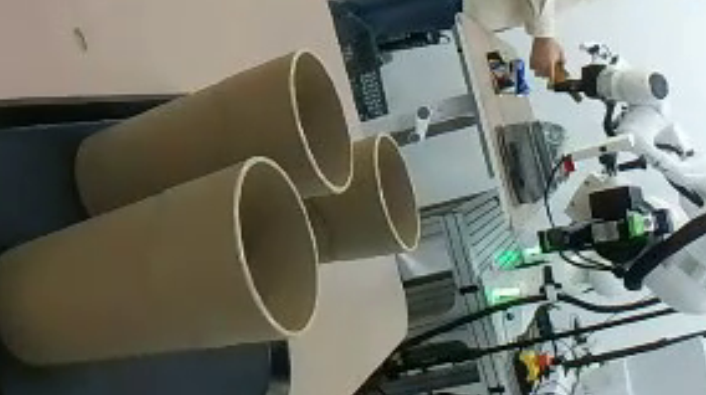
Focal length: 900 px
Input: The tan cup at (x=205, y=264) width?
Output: 2.8 inches
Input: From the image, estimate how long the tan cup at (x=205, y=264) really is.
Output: 6.6 inches
